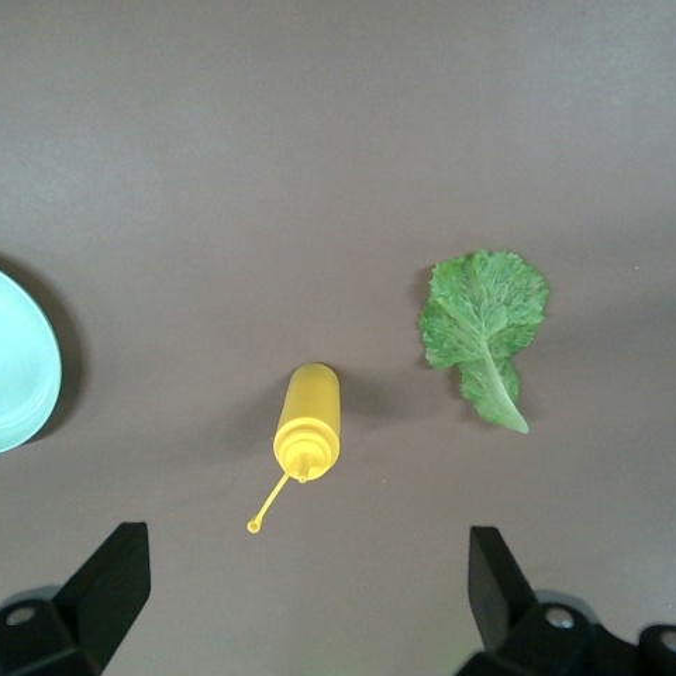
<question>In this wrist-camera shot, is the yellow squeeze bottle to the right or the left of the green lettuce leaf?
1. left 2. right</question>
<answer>1</answer>
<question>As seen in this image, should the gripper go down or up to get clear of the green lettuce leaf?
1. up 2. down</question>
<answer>2</answer>
